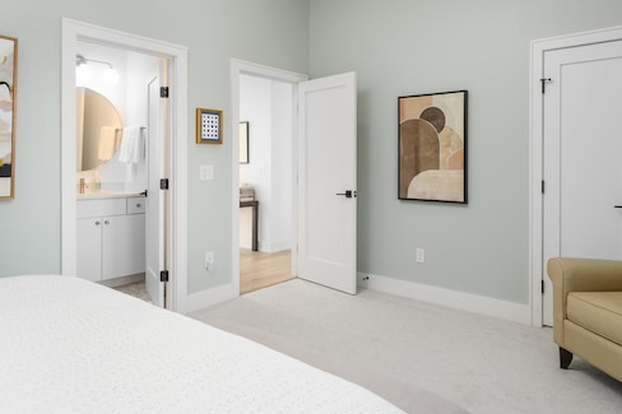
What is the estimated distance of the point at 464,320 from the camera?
10.8 feet

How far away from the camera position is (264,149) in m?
6.08

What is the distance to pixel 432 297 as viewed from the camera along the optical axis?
12.2 ft

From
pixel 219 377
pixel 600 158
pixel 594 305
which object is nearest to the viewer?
pixel 219 377

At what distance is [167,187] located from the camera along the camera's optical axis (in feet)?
11.3

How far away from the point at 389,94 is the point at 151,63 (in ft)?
7.33

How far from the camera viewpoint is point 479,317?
336 cm

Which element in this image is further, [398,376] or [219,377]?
[398,376]

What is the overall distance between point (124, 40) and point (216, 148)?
1.05 m

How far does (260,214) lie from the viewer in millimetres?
6152

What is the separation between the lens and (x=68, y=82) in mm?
2705

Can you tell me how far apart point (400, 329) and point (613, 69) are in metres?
2.30

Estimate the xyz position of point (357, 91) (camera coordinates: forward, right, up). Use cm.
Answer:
(416, 46, 113)

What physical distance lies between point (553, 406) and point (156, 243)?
295 centimetres

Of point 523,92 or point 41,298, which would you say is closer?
point 41,298

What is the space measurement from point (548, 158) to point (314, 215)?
84.8 inches

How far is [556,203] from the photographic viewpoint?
3.07 metres

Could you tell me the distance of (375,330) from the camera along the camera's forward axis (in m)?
3.11

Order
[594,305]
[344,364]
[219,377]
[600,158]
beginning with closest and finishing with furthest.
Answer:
[219,377], [344,364], [594,305], [600,158]

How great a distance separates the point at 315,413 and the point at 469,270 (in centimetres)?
304

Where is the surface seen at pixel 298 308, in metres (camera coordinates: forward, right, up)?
(3.61, -0.10, -0.84)

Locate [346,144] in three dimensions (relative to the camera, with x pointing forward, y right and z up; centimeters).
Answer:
(395, 33, 58)

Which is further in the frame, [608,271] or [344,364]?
[608,271]
